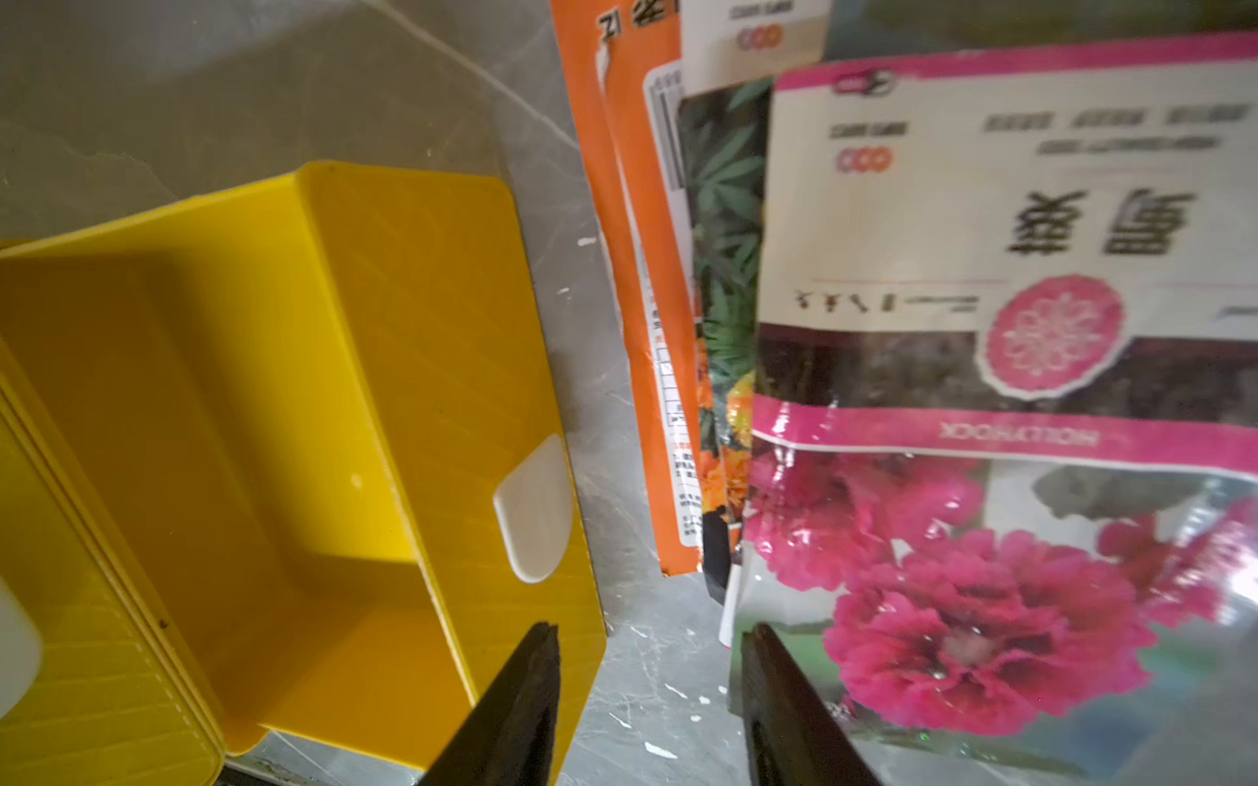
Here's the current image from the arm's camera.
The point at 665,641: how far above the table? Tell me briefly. It's 0.0 inches up.
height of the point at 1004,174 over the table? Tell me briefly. Its height is 1.0 inches.
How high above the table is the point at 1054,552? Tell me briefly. It's 1.0 inches up.
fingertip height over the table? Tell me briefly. I'd estimate 2.7 inches.
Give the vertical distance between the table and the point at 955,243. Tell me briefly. Its height is 1.0 inches.
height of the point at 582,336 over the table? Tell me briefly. It's 0.0 inches up.
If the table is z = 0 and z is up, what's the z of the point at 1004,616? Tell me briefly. Its height is 1.0 inches.
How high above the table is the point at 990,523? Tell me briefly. Its height is 1.0 inches.
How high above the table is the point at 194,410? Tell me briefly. It's 0.6 inches up.
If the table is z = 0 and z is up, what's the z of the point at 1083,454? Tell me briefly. Its height is 1.0 inches.
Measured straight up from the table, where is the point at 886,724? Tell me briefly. Its height is 1.1 inches.
